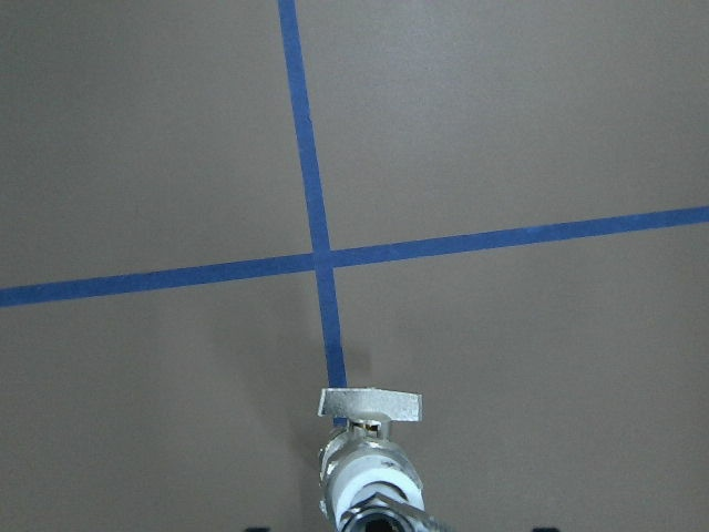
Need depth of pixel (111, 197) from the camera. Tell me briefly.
It's 28.0 centimetres away.
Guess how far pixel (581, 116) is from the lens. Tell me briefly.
The camera is 30.7 centimetres from pixel (581, 116).
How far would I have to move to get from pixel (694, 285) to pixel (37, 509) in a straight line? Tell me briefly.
Best guess: 38.5 centimetres.
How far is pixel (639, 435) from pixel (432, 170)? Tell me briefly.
I'd say 19.3 centimetres.
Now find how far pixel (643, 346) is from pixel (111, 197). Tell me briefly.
Straight line: 31.3 centimetres.
